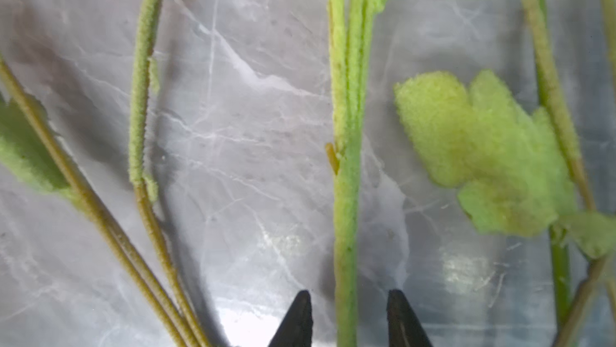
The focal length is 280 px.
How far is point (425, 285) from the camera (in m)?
0.10
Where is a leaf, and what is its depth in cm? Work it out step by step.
Position in the image: (488, 149)
Edges: (431, 178), (547, 116)
Apparent size = √((547 - 431)² + (178 - 116)²) = 132 px
Actual size ≈ 3.8 cm
Depth = focal length · actual size / apparent size = 280 · 3.8 / 132 = 8.1 cm
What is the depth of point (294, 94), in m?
0.11
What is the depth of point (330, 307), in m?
0.11
